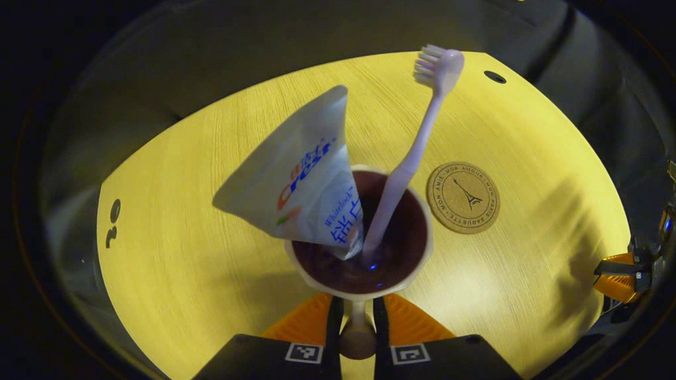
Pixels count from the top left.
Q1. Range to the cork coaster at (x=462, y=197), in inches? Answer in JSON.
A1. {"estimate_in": 8.2}

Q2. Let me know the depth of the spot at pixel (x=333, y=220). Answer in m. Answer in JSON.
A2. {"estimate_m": 0.089}

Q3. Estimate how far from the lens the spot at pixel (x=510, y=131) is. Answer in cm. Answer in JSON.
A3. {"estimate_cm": 24.6}

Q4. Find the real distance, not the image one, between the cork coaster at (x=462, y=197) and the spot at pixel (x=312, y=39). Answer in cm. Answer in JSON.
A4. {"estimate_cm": 33.2}

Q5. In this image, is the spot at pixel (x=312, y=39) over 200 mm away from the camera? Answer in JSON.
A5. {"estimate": true}

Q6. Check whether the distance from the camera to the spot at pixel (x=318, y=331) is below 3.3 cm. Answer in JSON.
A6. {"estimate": false}

